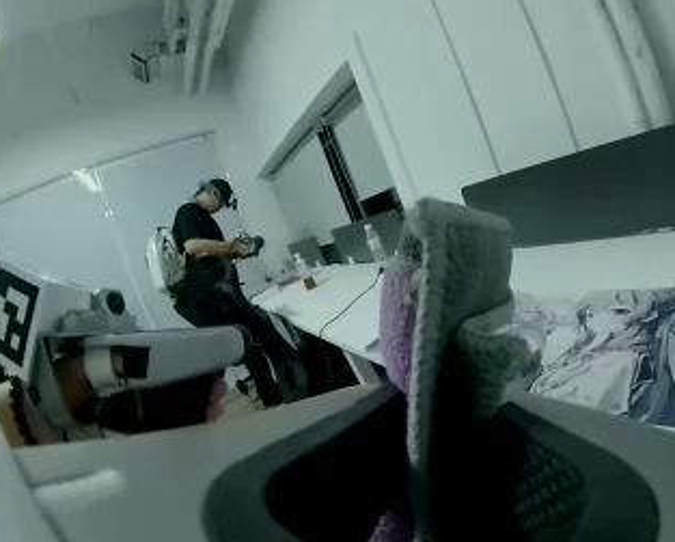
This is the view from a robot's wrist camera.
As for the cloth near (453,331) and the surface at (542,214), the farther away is the surface at (542,214).
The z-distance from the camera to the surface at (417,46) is 104.7 centimeters.
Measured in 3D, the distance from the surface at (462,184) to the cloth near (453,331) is 122.9 centimeters.
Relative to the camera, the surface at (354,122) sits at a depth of 191.5 centimeters.
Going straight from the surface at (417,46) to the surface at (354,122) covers 88.9 centimeters.
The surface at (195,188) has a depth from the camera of 324.1 centimeters.
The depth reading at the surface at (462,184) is 116.3 centimeters.
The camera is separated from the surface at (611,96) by 56.4 centimeters.
